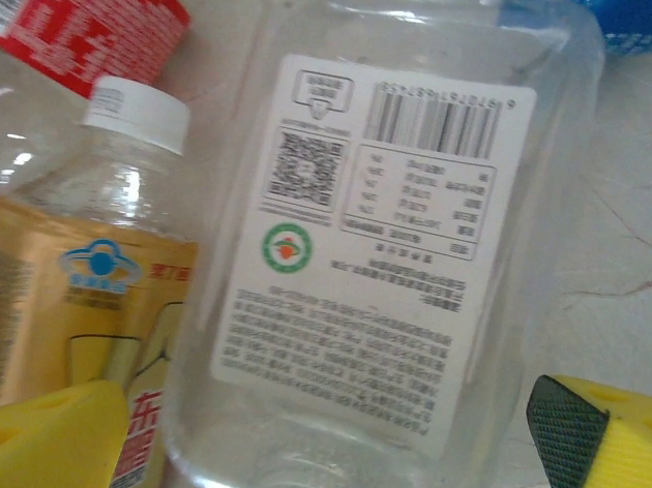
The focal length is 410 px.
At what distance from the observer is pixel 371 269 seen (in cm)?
9.7

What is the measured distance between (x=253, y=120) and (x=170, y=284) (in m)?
0.06

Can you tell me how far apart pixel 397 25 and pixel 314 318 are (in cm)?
7.5

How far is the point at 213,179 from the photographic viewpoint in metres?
0.17

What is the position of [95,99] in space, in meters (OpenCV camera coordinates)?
(-0.072, -0.045, 0.125)

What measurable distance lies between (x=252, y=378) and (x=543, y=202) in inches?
4.27

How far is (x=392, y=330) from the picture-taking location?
9.5 cm

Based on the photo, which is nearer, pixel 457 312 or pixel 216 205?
pixel 457 312

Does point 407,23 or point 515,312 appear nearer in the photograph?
point 407,23

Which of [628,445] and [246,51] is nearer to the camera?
[628,445]

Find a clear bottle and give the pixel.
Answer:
(378,256)

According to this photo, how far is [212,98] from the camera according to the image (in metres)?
0.17

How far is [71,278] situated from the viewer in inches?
4.15

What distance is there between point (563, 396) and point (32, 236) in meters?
0.13

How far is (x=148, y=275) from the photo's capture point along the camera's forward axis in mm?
116

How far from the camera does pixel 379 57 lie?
0.10 metres

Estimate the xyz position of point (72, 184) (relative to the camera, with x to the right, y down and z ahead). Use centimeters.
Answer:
(-8.1, -1.9, 12.8)

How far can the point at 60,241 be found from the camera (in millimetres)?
105
